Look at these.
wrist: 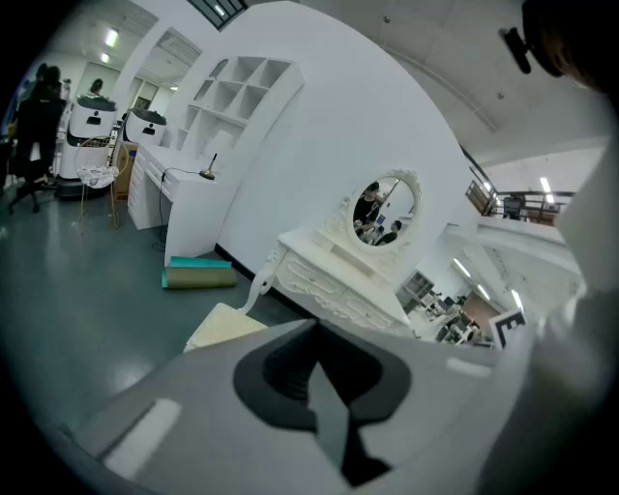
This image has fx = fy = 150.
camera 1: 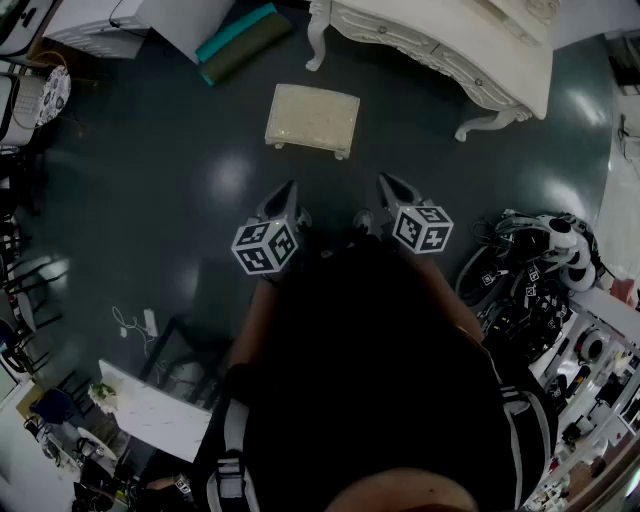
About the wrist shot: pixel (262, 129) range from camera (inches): 37.4
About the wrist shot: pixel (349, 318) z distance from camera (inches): 32.5
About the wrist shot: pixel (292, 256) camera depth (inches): 31.0
